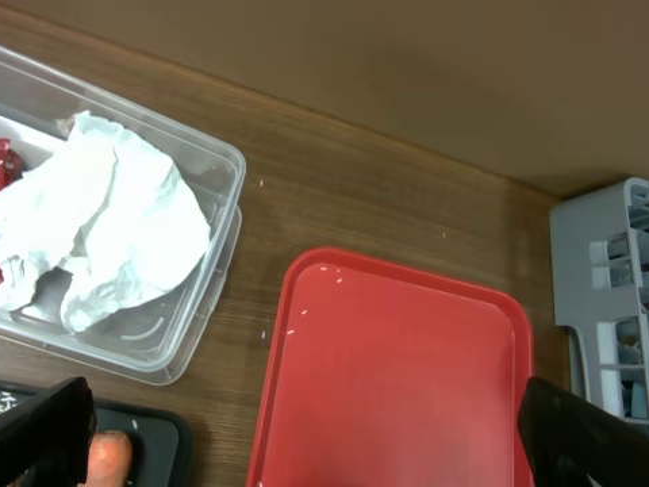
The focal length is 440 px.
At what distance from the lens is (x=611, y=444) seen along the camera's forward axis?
0.226 ft

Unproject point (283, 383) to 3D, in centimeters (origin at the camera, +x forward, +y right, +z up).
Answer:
(41.5, -3.9, -13.3)

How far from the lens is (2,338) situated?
13.82 inches

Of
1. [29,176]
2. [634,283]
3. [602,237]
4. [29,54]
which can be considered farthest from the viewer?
[602,237]

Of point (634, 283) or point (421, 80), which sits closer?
point (421, 80)

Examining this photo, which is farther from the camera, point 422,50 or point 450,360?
point 450,360

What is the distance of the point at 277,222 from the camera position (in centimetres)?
46.3

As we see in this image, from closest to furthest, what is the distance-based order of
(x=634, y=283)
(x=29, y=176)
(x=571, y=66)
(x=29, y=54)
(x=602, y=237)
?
(x=29, y=176) → (x=571, y=66) → (x=29, y=54) → (x=634, y=283) → (x=602, y=237)

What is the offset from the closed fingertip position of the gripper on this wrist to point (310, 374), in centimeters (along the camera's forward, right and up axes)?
(33.1, -1.0, -9.3)

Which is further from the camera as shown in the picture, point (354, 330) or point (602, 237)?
point (602, 237)

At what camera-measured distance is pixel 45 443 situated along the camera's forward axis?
0.251 feet

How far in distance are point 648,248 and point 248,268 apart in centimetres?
51.9

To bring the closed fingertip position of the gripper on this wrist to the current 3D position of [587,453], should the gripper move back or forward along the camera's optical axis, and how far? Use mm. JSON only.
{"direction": "back", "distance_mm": 21}

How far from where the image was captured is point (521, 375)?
0.498 meters

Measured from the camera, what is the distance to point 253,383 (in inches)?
16.08

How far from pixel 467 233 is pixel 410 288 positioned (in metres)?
0.114

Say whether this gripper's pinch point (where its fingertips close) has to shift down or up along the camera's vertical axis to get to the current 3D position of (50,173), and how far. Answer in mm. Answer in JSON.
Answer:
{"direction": "up", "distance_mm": 95}

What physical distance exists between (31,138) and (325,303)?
32.4cm

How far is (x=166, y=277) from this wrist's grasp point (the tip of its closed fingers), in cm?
32.4

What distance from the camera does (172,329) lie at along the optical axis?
1.293 ft

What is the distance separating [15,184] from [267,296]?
0.240 metres

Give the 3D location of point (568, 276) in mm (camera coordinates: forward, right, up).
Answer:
(543, 298, -41)

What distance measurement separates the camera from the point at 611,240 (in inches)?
19.85

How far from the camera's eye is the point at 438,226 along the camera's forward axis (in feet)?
1.738

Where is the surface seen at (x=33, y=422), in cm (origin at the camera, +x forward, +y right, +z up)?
(7.3, -5.0, -3.1)

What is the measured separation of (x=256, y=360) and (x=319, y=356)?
0.063 meters

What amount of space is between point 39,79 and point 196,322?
239mm
